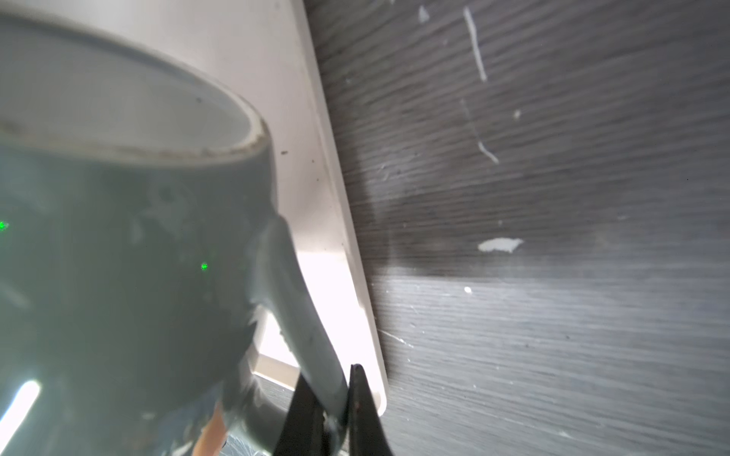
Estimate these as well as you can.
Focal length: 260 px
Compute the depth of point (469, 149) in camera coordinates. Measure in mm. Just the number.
78
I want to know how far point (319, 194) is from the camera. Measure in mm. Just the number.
109
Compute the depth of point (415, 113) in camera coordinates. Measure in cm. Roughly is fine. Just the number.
8
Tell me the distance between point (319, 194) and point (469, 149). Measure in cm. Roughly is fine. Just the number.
6
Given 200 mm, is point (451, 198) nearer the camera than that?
Yes.
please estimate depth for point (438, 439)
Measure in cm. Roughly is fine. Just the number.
16
